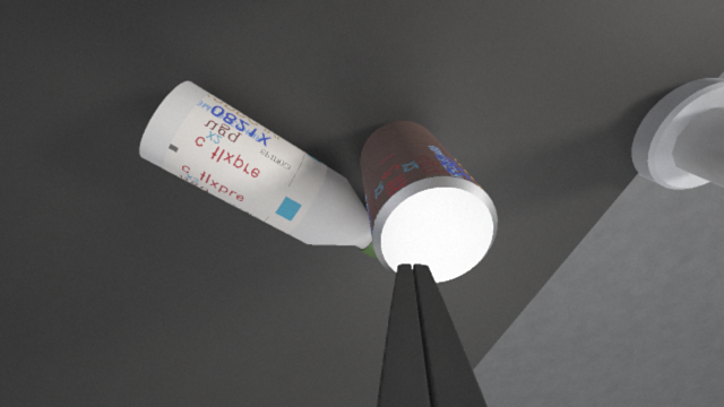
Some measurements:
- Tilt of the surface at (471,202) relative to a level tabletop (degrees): 0
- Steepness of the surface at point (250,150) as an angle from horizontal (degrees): 44
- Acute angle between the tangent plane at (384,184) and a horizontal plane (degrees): 90
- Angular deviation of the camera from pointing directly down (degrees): 27
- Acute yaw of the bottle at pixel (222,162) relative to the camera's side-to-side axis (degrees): 35
